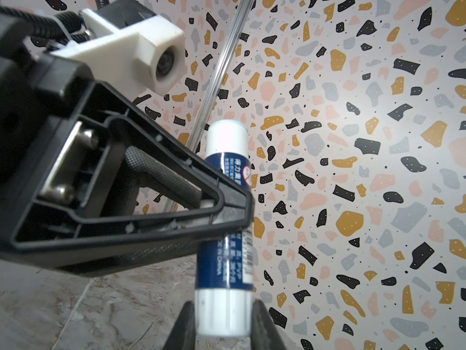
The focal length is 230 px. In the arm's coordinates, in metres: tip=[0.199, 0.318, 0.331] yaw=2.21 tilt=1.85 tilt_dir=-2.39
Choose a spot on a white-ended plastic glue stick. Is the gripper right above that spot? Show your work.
White-ended plastic glue stick: pixel (223, 265)
Spot straight below the gripper: (220, 312)
Offset right in the image ≈ -0.007 m
Offset up in the image ≈ -0.003 m
Image right, in the arm's axes = (cos(yaw), sin(yaw)) = (cos(2.21), sin(2.21)) = (-0.597, 0.803)
Image up, in the arm's axes = (-sin(yaw), cos(yaw)) = (-0.803, -0.597)
Move = offset right × image right + offset up × image up = -0.007 × (-0.597, 0.803) + (-0.003) × (-0.803, -0.597) = (0.007, -0.004) m
Goal = tip + move = (0.199, 0.318) + (0.007, -0.004) = (0.206, 0.314) m
Length of the move = √(0.007² + (-0.004)²) = 0.008 m
Lined up (within 0.02 m)? 0.008 < 0.02, so yes
